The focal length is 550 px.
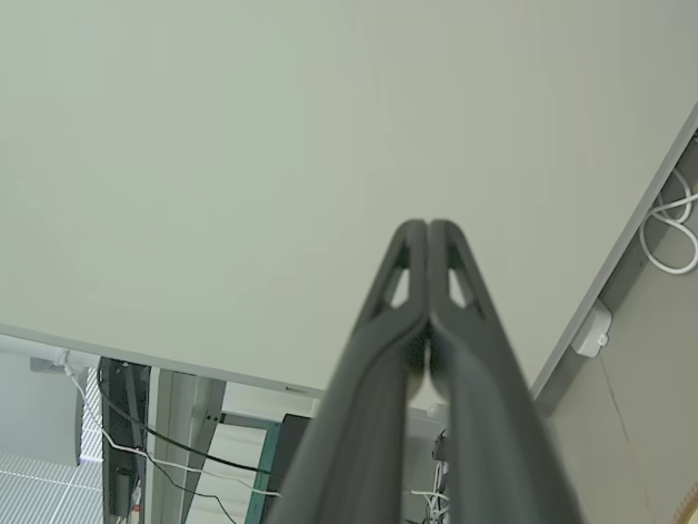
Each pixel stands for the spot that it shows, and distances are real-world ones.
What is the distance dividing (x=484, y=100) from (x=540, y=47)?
9.8cm

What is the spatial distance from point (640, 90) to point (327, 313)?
1.919 feet

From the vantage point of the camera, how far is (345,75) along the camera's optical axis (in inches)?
26.98

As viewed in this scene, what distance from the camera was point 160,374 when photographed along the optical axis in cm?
110.1

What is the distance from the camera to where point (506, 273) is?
847mm

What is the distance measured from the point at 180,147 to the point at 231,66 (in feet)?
0.463

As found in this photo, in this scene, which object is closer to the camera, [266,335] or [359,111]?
[359,111]

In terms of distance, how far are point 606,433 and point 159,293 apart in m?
0.755

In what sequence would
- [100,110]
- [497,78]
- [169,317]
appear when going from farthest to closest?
[169,317] > [100,110] > [497,78]

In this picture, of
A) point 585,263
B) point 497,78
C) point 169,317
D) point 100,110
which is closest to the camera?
point 497,78

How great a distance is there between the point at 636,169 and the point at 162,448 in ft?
3.652

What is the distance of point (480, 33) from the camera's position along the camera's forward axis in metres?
0.636

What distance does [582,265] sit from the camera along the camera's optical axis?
0.827 meters

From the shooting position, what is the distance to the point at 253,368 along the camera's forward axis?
39.86 inches

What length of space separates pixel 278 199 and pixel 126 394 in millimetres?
593

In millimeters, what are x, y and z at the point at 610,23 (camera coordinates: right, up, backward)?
(321, 295, -611)

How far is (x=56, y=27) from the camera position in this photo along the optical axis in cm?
68.4

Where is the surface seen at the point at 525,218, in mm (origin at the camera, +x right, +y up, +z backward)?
(261, 64, -786)

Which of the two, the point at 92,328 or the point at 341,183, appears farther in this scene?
the point at 92,328

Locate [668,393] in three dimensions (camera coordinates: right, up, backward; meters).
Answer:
(0.449, -0.189, -0.730)

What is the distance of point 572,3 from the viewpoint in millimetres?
603

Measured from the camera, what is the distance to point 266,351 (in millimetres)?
985

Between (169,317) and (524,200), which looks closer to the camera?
(524,200)
